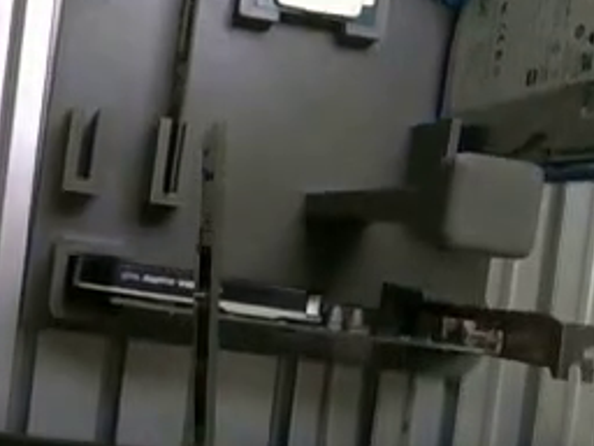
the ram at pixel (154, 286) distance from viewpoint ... 32 centimeters
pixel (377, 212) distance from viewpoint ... 33 centimeters
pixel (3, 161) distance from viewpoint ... 38 centimeters
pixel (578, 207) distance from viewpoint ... 47 centimeters
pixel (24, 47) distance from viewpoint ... 38 centimeters
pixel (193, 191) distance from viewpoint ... 40 centimeters
